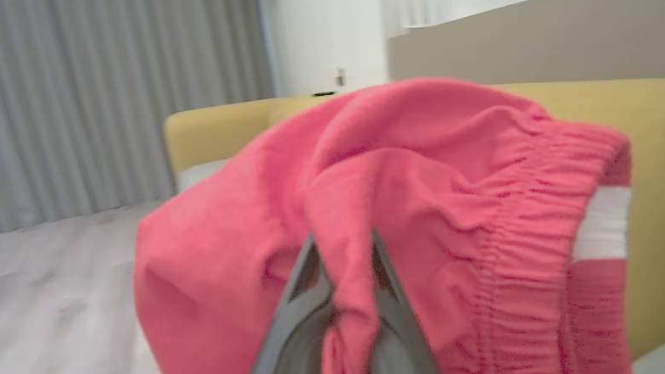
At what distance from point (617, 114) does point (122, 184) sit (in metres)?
3.284

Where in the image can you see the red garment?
(477,220)

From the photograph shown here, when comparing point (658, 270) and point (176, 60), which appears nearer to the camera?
point (658, 270)

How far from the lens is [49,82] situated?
293.3cm

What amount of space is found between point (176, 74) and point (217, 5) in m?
0.627

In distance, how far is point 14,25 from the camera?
281.1 centimetres

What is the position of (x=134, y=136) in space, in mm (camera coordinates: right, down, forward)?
(-1504, -386, 3188)

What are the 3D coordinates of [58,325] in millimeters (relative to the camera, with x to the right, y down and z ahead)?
(-1029, 521, 1534)

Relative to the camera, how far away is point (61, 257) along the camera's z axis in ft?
7.410

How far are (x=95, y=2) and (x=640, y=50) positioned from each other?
330.5 centimetres

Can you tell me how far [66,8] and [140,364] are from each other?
108.41 inches

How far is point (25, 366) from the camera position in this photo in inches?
51.01

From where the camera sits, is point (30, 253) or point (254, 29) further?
point (254, 29)

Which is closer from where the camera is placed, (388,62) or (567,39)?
(567,39)

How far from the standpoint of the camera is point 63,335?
1458 millimetres

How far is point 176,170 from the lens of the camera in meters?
2.636

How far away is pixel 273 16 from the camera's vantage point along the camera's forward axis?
10.297 ft

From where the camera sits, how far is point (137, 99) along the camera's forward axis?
10.375 feet
